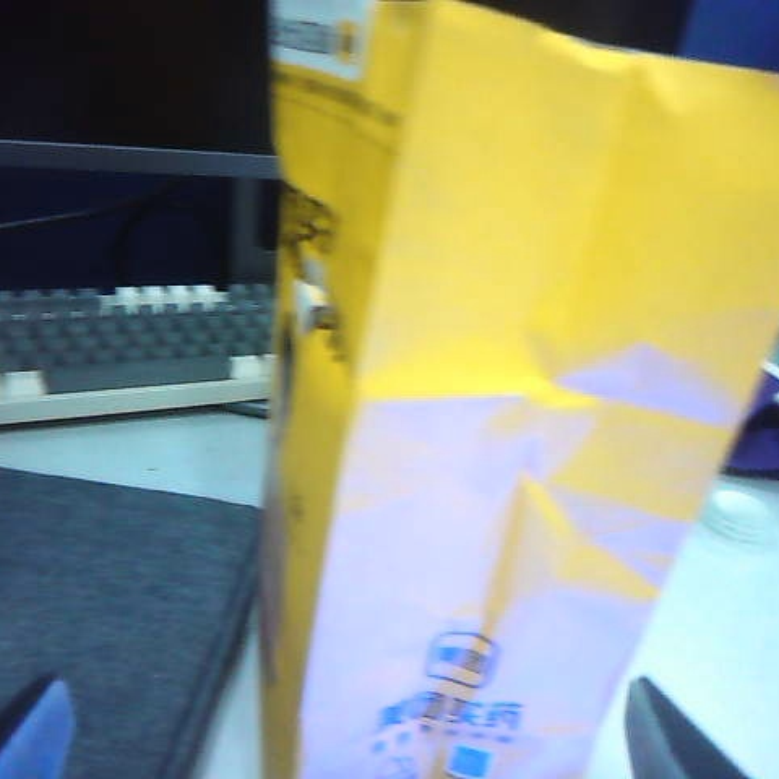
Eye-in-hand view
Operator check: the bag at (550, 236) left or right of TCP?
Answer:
right
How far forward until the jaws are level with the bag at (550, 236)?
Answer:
8.8cm
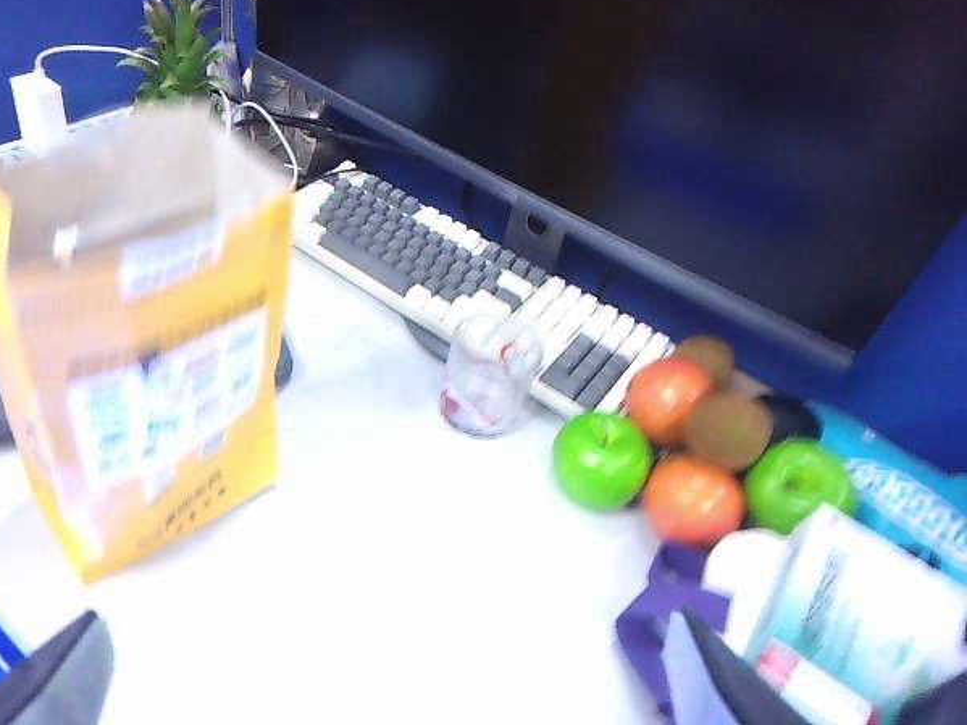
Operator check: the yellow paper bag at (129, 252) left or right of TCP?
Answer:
left
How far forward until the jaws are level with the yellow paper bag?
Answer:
24.2cm
